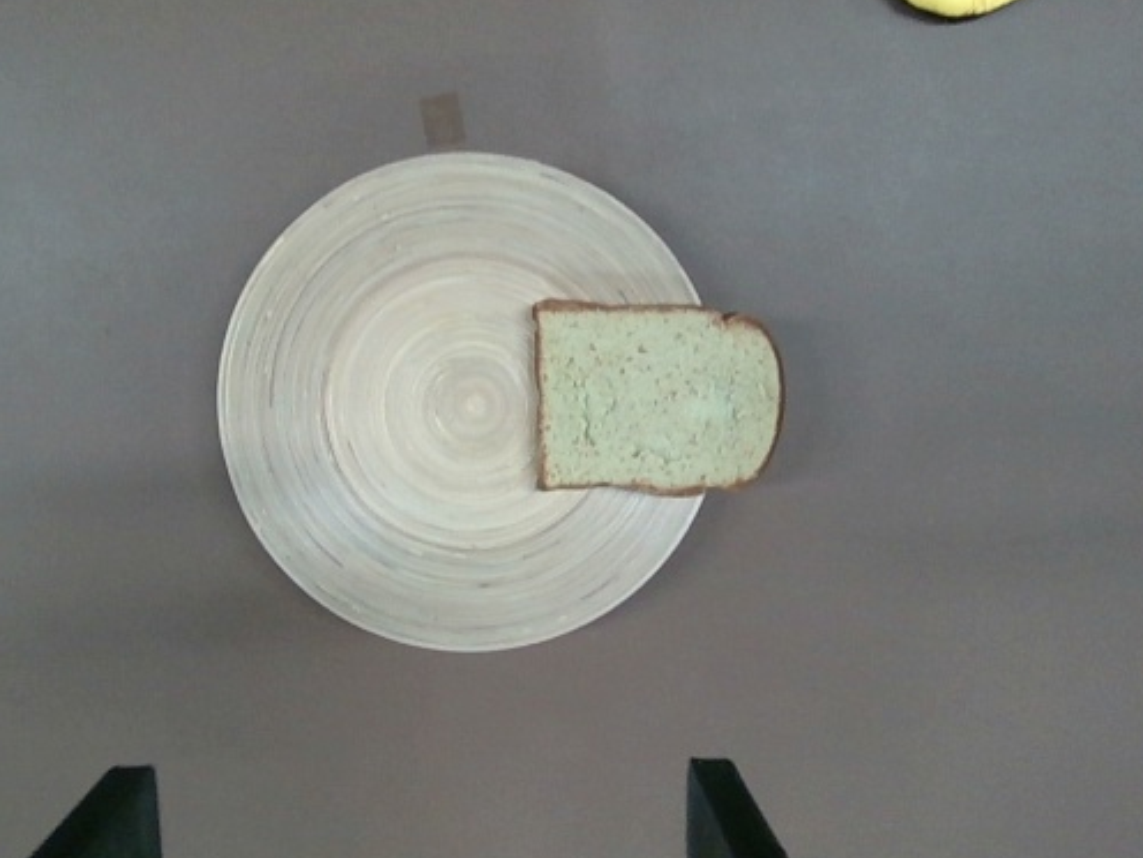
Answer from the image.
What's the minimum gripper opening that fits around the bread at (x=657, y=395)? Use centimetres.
roughly 14.0cm
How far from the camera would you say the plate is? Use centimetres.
roughly 56.4cm
